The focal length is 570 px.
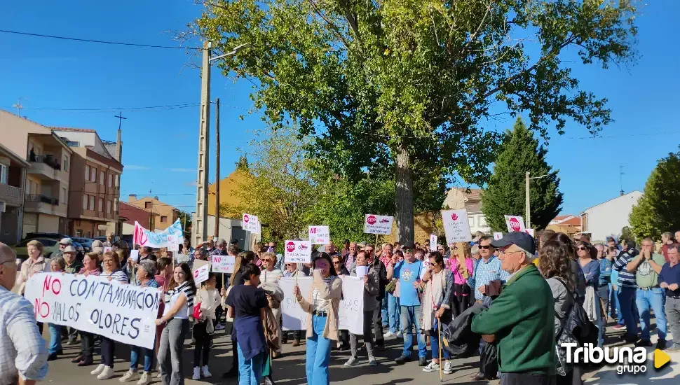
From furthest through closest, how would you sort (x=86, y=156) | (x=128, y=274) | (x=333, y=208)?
(x=86, y=156) → (x=333, y=208) → (x=128, y=274)

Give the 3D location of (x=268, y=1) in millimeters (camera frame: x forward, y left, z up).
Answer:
(20656, 2606, 6927)

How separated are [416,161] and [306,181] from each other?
20515mm

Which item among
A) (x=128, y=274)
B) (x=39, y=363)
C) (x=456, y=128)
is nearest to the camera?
(x=39, y=363)

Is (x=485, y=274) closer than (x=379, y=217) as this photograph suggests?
Yes

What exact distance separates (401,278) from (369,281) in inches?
26.7

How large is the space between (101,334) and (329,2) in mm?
14797

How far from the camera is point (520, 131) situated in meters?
53.7

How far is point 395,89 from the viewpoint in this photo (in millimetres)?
17859

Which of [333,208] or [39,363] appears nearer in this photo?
[39,363]

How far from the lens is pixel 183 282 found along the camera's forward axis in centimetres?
769

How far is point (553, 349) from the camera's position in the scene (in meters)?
4.01

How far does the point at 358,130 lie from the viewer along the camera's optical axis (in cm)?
2016

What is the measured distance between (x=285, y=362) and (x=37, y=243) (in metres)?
4.94

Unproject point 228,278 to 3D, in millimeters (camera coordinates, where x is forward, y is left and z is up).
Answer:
(14477, 2841, -2200)

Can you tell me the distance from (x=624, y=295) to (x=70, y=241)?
11433 millimetres

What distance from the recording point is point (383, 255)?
13.6 metres

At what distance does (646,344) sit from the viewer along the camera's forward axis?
10875 mm

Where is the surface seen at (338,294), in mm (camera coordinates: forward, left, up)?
(7676, 14, -1374)

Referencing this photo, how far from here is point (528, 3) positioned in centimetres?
2012

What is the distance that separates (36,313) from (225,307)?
3.45 meters

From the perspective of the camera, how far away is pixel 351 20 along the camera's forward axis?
2033 cm

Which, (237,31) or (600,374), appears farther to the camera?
(237,31)
